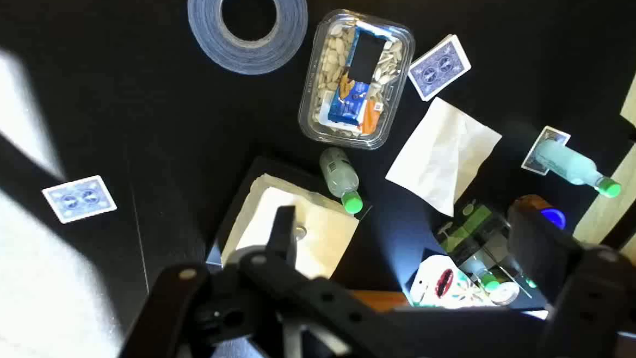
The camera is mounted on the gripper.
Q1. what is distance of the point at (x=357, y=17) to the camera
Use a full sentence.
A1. The depth of the point at (x=357, y=17) is 53.7 cm.

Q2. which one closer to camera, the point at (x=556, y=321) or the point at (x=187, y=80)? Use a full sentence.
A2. Between the point at (x=556, y=321) and the point at (x=187, y=80), the lens is nearest to the point at (x=556, y=321).

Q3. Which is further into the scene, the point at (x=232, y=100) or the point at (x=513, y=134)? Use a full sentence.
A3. Measured from the camera, the farther of the point at (x=232, y=100) and the point at (x=513, y=134) is the point at (x=513, y=134).

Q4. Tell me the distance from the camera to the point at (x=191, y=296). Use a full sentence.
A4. The point at (x=191, y=296) has a depth from the camera of 10.0 cm.

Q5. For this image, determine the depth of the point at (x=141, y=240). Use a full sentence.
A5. The depth at the point at (x=141, y=240) is 70.3 cm.

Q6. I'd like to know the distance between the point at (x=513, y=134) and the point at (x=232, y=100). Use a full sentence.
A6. The point at (x=232, y=100) lies at a distance from the point at (x=513, y=134) of about 50.0 cm.

